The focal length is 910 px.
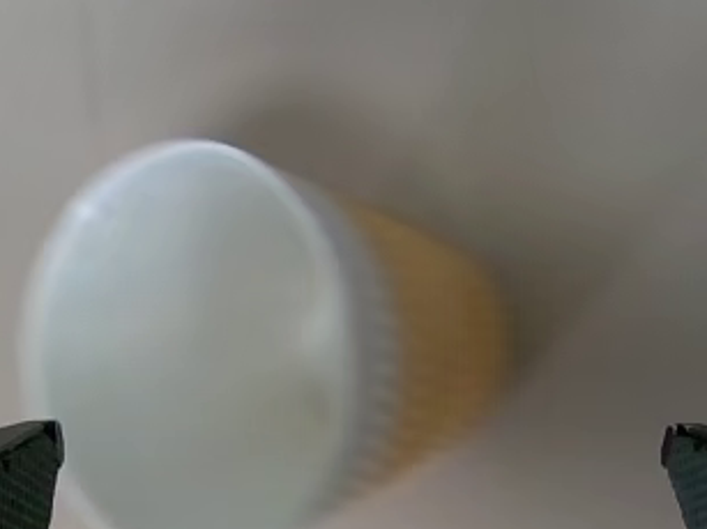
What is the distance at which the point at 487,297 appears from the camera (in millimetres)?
219

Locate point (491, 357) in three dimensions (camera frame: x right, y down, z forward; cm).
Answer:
(3.2, 2.2, 21.4)

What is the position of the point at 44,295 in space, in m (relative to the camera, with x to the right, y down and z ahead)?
(-0.061, 0.006, 0.177)

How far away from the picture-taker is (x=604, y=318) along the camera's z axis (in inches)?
8.08

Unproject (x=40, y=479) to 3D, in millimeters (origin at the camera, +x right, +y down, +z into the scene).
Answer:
(-33, 23, 93)

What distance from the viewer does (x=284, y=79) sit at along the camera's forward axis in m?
0.26

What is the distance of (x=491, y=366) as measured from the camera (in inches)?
8.42

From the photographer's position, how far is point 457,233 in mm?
226

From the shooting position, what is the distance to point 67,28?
0.30 metres

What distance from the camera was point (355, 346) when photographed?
144 millimetres

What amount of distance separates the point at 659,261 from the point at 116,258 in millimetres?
115

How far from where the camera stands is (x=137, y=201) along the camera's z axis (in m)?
0.17

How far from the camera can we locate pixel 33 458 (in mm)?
90
